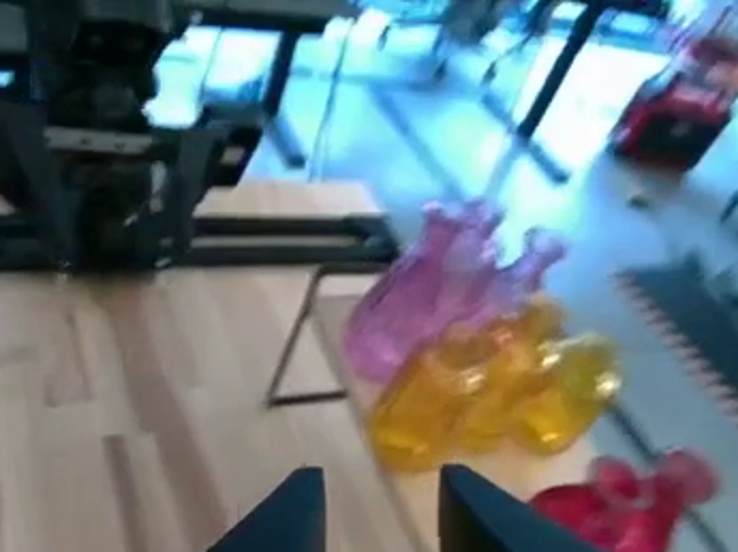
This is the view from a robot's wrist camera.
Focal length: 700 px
**Give the distance from the end effector fingertips to the yellow vase located at <559, 407>. I need it in millimeters. Just the number.**
436

**Need the left-right offset of the pink vase located at <431, 289> wrt the fingertips. I need it in millimeters.**
70 right

**How far is the pink vase located at <431, 289> in front of your fingers, counting only the gripper's forward direction (millimeters)? Just the number.**
394

